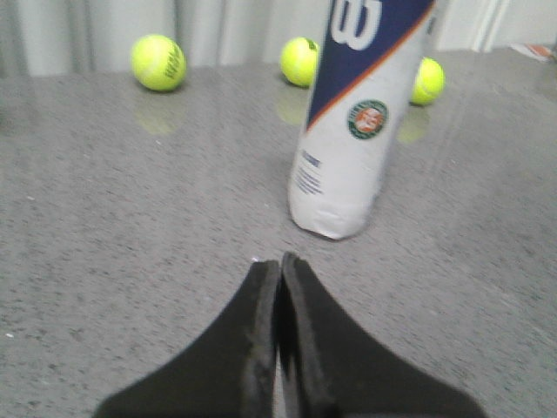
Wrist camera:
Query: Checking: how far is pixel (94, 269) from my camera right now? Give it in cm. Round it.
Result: About 30 cm
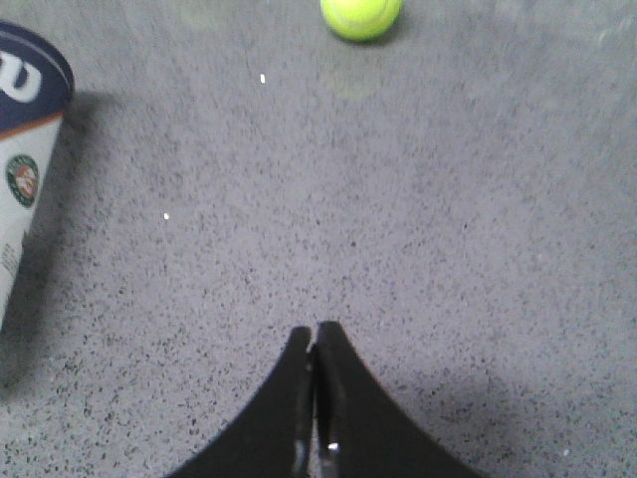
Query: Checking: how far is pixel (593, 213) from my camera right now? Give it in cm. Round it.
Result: About 32 cm
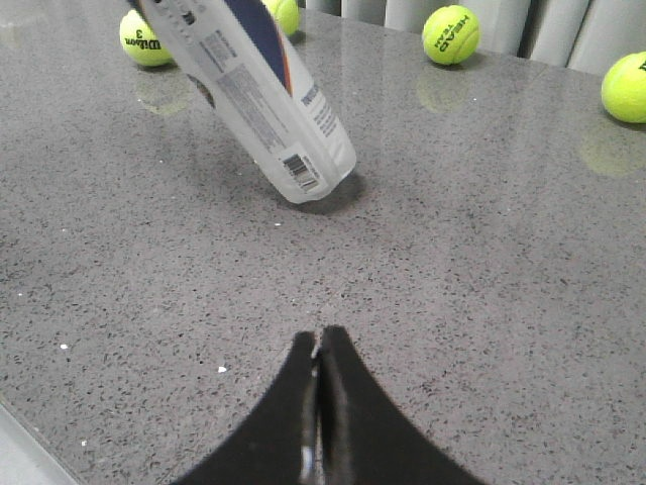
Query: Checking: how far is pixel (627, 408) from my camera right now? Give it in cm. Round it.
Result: About 27 cm
